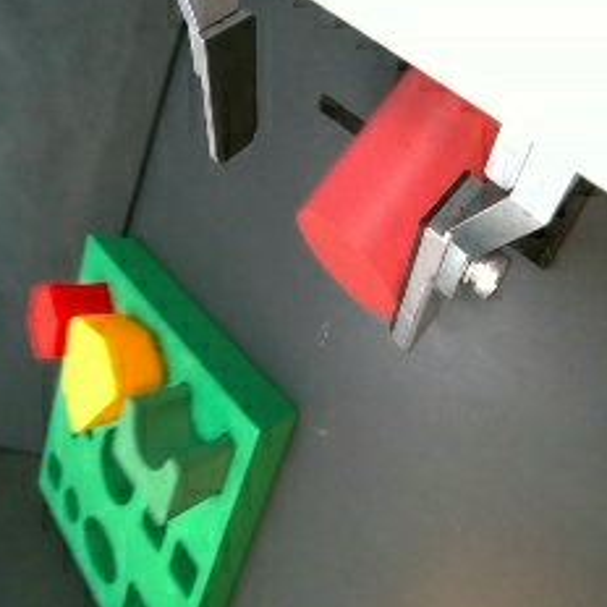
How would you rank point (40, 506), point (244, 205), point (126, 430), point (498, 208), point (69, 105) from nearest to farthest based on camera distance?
point (498, 208) < point (126, 430) < point (244, 205) < point (69, 105) < point (40, 506)

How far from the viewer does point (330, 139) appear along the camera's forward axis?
0.29m

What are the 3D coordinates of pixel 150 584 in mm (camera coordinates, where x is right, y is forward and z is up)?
(-129, 337, -178)

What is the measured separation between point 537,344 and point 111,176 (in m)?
0.37

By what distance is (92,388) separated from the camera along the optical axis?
288mm

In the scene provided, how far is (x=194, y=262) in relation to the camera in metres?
0.37

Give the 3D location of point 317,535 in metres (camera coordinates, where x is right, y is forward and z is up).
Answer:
(0.011, 0.308, -0.131)

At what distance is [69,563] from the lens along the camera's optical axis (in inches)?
16.83

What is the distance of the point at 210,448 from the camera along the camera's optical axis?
0.27 meters

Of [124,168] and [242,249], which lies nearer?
[242,249]

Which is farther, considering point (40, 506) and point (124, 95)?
point (40, 506)

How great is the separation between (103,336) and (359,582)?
225 mm

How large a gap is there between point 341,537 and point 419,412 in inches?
3.72

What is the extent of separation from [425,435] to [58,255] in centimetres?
37.3

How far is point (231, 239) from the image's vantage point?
34.5cm

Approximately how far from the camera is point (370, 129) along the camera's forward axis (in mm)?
178

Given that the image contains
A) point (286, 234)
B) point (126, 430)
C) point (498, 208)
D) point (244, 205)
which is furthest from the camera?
point (244, 205)

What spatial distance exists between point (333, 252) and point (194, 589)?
0.804 ft

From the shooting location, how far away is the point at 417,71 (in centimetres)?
18.6

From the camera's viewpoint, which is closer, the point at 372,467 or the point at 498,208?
the point at 498,208

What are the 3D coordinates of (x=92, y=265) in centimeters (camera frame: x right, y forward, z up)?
(-19.5, 37.0, 2.7)

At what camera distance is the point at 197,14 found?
0.14 metres

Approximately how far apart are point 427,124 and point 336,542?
9.04 inches
